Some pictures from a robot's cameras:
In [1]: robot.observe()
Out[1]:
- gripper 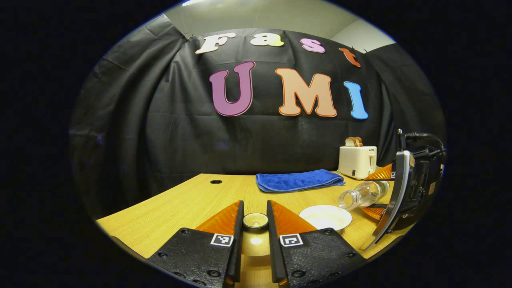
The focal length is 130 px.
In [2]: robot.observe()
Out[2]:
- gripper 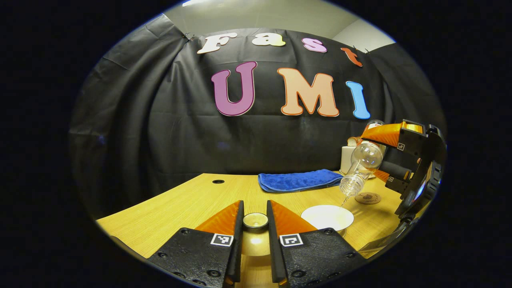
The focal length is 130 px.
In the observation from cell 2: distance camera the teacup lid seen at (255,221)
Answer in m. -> Around 0.10 m.
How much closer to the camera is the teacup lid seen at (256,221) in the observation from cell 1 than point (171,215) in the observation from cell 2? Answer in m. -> 0.10 m.
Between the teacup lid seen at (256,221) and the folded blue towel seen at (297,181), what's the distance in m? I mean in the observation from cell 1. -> Around 0.37 m.
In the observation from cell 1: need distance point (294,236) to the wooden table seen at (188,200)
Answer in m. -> Around 0.33 m.
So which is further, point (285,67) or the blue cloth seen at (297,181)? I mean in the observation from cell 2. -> Point (285,67).
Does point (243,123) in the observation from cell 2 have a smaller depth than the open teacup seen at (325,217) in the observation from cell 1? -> No.
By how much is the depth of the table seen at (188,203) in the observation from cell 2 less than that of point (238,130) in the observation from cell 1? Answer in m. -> 0.35 m.
